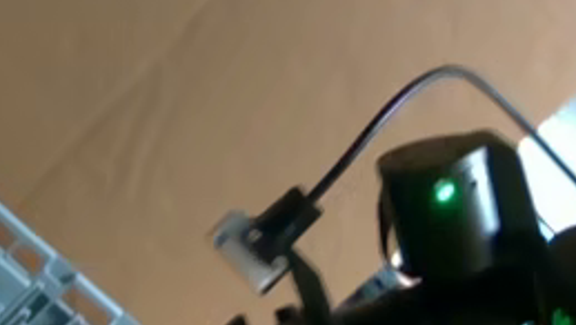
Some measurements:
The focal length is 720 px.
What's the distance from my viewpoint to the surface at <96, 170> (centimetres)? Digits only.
91
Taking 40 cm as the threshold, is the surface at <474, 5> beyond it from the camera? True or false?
true
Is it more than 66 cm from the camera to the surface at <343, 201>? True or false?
true
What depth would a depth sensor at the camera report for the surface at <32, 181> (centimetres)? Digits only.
91
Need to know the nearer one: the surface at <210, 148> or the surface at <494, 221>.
surface at <494, 221>
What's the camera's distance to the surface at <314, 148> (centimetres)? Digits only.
92
